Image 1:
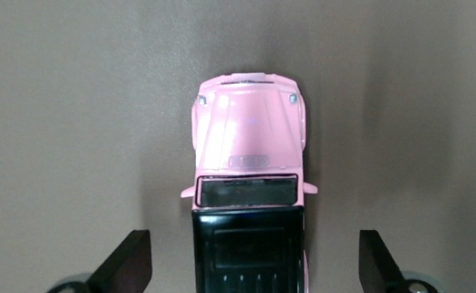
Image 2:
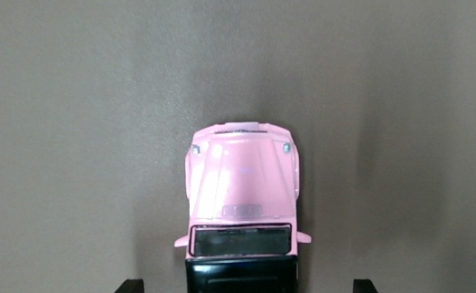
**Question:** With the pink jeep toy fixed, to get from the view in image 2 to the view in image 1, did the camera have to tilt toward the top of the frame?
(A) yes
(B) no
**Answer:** B

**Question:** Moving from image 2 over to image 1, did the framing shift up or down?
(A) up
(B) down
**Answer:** B

